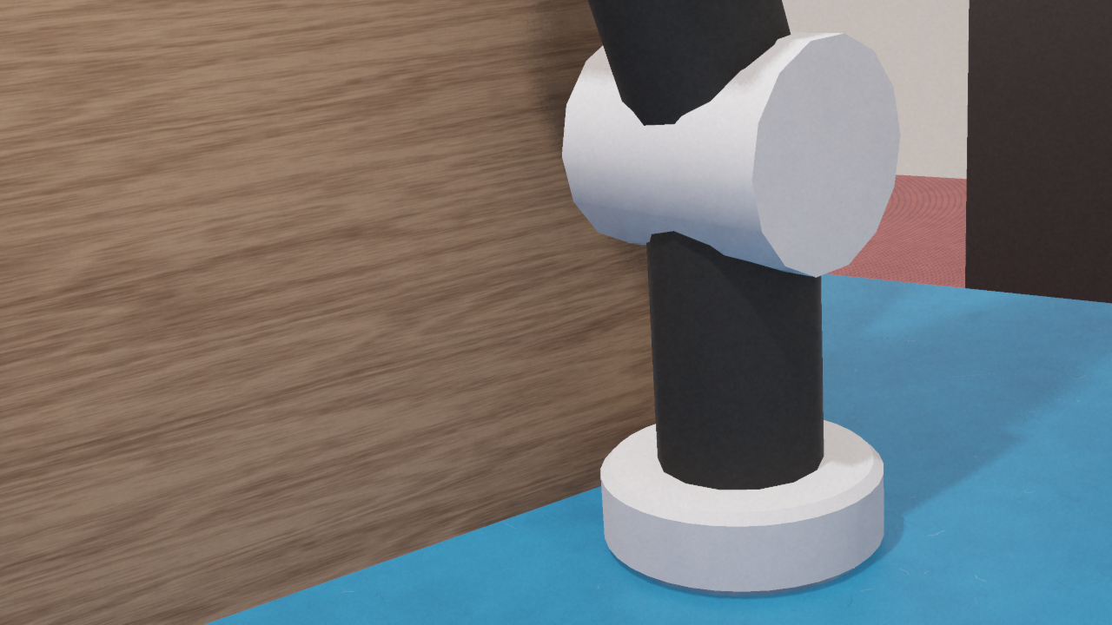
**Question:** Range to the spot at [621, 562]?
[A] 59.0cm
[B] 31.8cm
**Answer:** [A] 59.0cm

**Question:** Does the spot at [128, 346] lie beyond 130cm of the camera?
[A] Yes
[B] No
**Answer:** [B] No

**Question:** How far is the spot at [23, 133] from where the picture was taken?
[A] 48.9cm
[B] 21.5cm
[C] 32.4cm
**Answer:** [A] 48.9cm

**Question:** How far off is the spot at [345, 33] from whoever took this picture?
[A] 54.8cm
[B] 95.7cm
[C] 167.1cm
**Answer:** [A] 54.8cm

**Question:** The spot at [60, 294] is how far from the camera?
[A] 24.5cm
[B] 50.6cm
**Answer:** [B] 50.6cm

